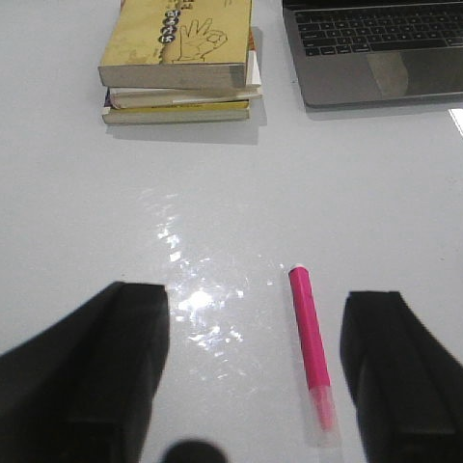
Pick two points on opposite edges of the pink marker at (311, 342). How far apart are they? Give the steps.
Physical span: about 12.5 cm
Edge pixels: (298, 264), (329, 444)
Span in the image = sqrt((329 - 298)^2 + (444 - 264)^2) = 183 px
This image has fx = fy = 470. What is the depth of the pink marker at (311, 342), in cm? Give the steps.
Distance = focal length * physical span / span in the image = 470 * 12.5 / 183 = 32.1 cm
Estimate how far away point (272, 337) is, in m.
0.348
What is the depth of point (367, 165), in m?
0.461
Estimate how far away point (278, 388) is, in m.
0.324
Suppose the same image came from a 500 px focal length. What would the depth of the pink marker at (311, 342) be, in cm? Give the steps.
Distance = focal length * physical span / span in the image = 500 * 12.5 / 183 = 34.2 cm
